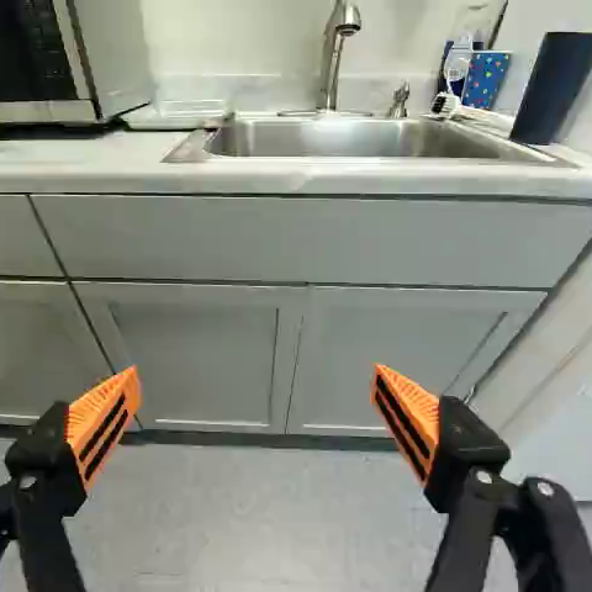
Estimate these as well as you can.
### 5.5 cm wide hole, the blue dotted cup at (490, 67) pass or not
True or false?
false

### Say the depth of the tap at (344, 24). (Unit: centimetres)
53.8 cm

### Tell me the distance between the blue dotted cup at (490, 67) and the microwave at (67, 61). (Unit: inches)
35.7 in

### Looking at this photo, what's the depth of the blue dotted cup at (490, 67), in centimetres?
66.8 cm

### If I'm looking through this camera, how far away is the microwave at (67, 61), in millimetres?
506 mm

